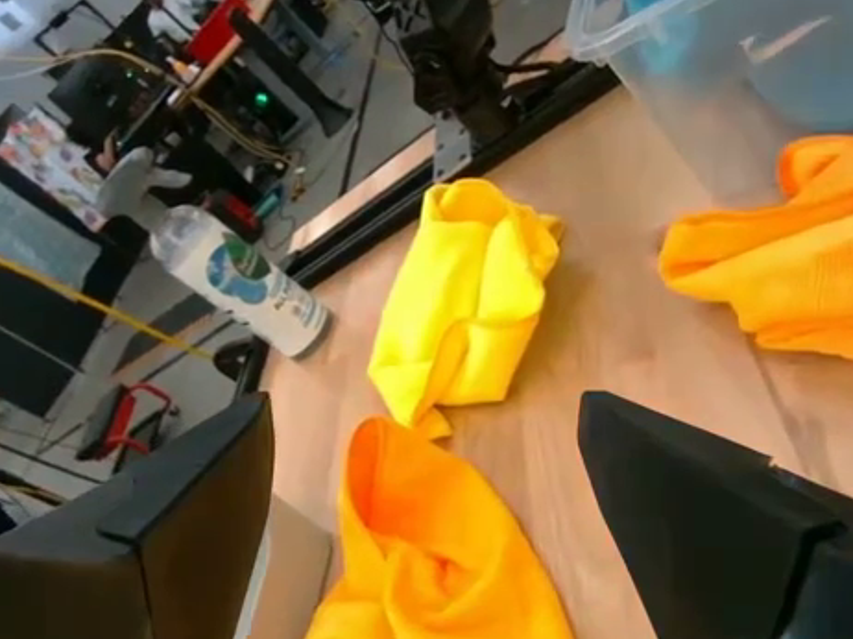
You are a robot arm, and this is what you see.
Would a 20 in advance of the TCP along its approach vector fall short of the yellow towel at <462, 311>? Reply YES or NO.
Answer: NO.
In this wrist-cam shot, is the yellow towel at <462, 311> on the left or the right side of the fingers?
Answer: The yellow towel at <462, 311>? right.
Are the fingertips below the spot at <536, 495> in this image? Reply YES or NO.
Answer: NO.
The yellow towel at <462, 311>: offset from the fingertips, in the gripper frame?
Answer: It's 5.4 cm to the right, 8.6 cm down and 32.2 cm forward.
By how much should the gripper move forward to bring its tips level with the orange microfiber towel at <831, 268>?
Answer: About 14.8 cm along the axis.
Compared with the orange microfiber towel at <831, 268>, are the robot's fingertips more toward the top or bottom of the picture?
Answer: The robot's fingertips are closer to the bottom edge than the orange microfiber towel at <831, 268>.
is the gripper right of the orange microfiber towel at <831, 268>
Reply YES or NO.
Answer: NO.
